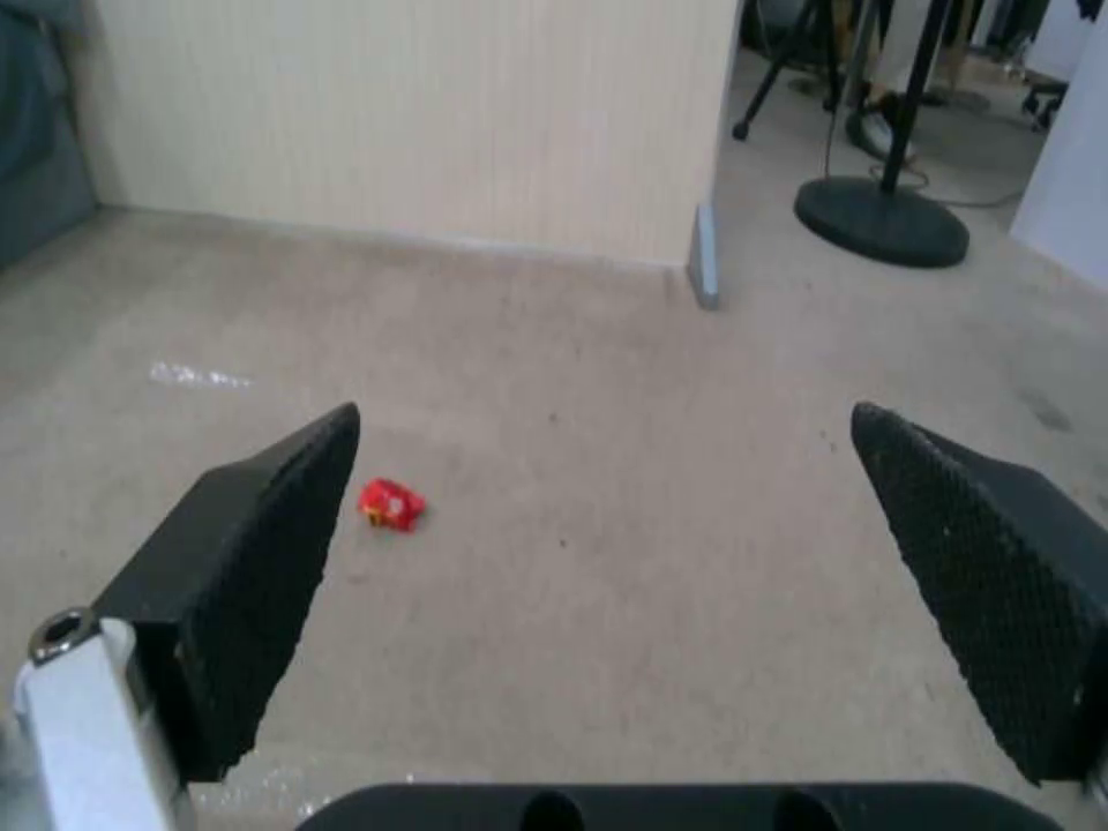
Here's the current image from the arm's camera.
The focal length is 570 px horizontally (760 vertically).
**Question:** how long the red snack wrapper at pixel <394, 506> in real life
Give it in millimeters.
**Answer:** Approx. 63 millimetres

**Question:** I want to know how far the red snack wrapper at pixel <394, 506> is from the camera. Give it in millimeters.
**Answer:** Approx. 609 millimetres

